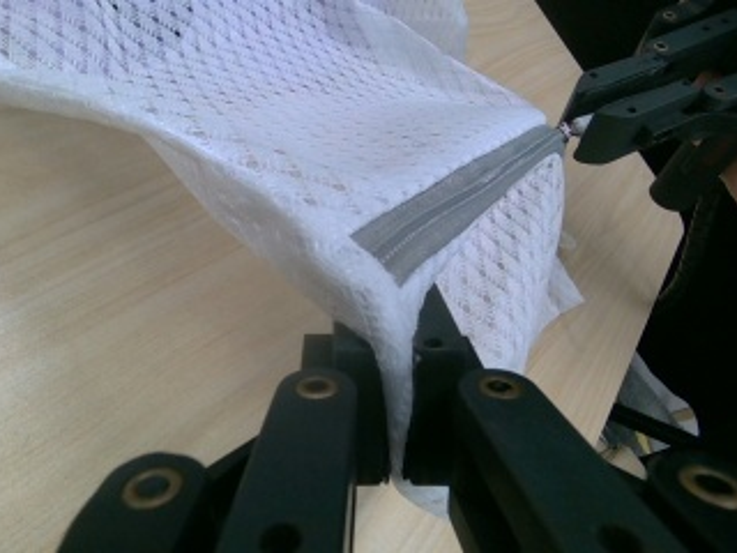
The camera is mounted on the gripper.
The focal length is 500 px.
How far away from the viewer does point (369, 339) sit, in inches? Around 3.4 inches.
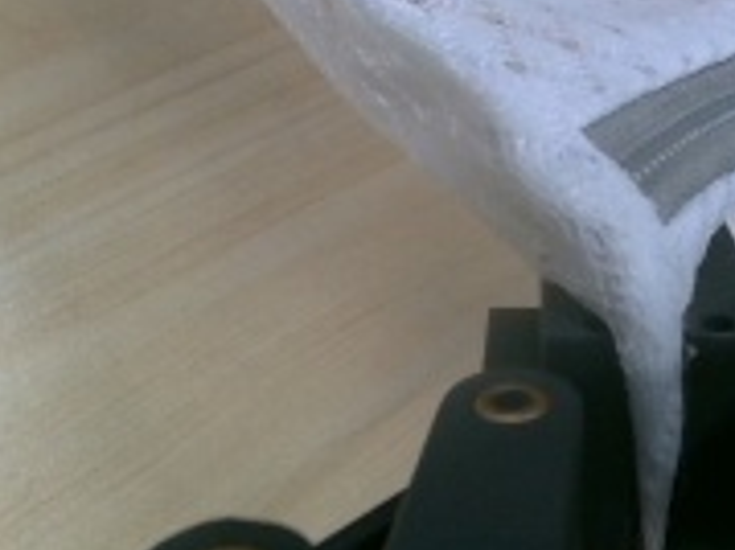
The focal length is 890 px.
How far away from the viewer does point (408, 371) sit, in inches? Around 7.2 inches.
